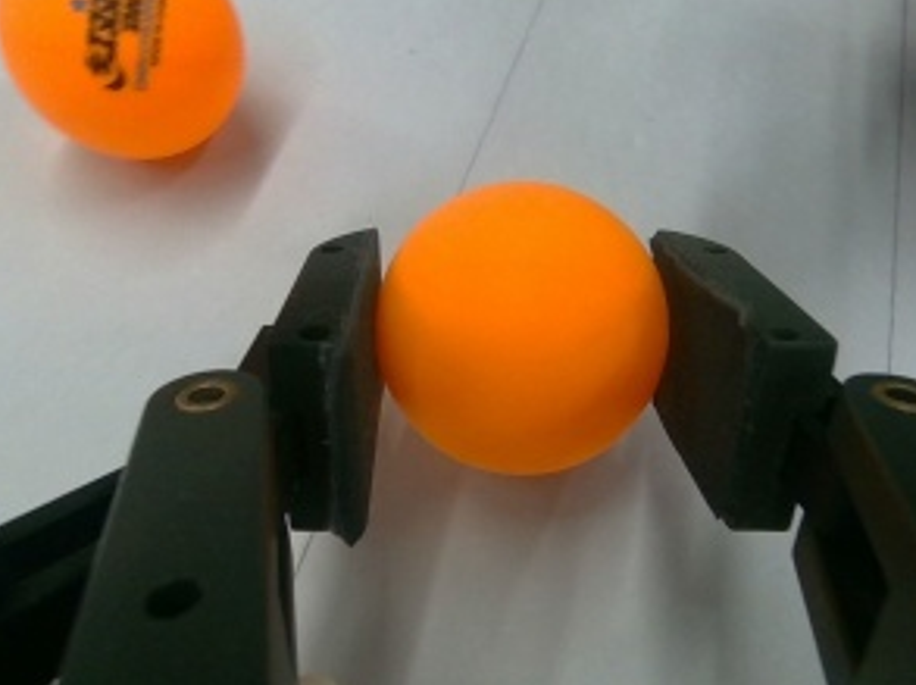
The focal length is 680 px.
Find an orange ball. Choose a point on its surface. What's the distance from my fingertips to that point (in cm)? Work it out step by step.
Where the fingertips would meet: pixel (501, 317), depth ≈ 10.8 cm
Orange ball: pixel (520, 320), depth ≈ 7.1 cm
Ahead = object depth − fingertip depth = 7.1 − 10.8 = -3.7 cm
Right of the fingertips ≈ 0.0 cm
Down from the fingertips ≈ 0.2 cm
Straight-line distance = √(ahead² + right² + down²) = √((-3.7)² + 0.0² + 0.2²) = 3.7 cm
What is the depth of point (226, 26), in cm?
11.9
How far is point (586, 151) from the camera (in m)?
0.15
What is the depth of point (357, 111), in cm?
14.9
